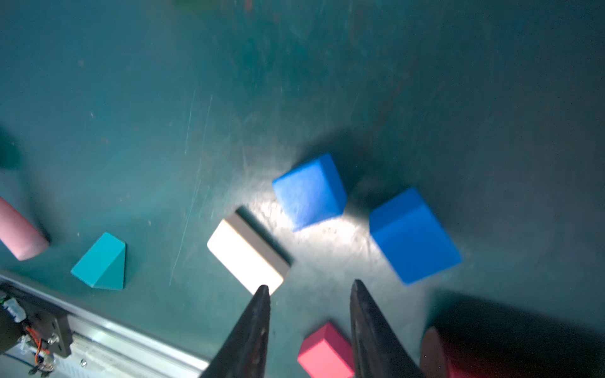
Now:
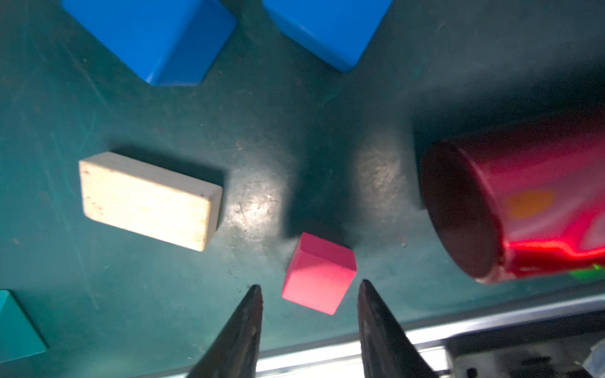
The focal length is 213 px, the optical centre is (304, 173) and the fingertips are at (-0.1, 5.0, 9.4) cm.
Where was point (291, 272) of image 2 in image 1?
[310, 347]
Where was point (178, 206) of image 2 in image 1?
[258, 266]
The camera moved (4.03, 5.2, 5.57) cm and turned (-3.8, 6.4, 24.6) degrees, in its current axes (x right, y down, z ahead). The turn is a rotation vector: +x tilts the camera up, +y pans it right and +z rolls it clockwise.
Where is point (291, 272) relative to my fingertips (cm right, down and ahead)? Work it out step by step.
In image 1: (310, 347)
Lens distortion: small, but non-square pixels can throw off triangulation
Depth by eye ≈ 10.7 cm
Right of the camera ≈ -0.6 cm
Down from the camera ≈ 4.7 cm
Offset = (right, down, depth) - fingertips = (-0.6, 4.7, 10.7) - (-0.1, 5.0, 9.4) = (-0.5, -0.3, 1.3) cm
Would closing now pinch that exact spot? maybe
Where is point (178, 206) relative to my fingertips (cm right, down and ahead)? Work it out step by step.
In image 1: (258, 266)
Lens distortion: small
With the camera's turn undone = (258, 266) rotated by (3.8, -6.4, -24.6) degrees = (275, 267)
Parallax in x = 275 - 178 = 97 px
Pixels from centre = 275 - 304 = -29 px
Depth = (focal length * move right - pixels from centre * move ahead) / parallax = (213 * 4.03 - (-29) * 5.57) / 97 = (858.39 - (-161.53)) / 97 = 1019.92 / 97 = 10.5 cm
Right of the camera = (x - centre x) * depth / focal length = (178 - 304) * 10.5 / 213 = -6.2 cm
Down from the camera = (y - centre y) * depth / focal length = (206 - 173) * 10.5 / 213 = 1.6 cm
Offset = (right, down, depth) - fingertips = (-6.2, 1.6, 10.5) - (-0.1, 5.0, 9.4) = (-6.1, -3.4, 1.1) cm
Would closing now pinch that exact spot? no
